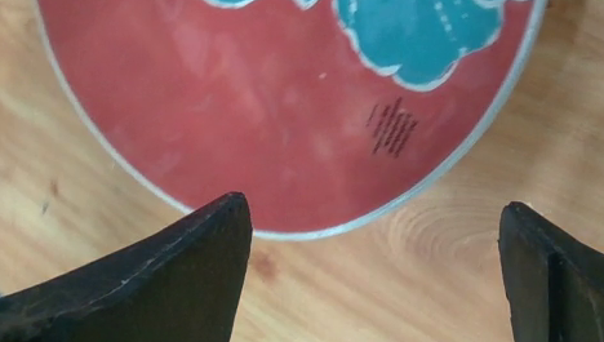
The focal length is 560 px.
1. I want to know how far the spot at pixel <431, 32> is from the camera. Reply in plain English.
Roughly 7 in.
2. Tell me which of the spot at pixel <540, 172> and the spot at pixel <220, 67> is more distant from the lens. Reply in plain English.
The farther one is the spot at pixel <220, 67>.
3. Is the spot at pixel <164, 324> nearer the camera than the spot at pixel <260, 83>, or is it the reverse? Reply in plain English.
The spot at pixel <164, 324> is in front.
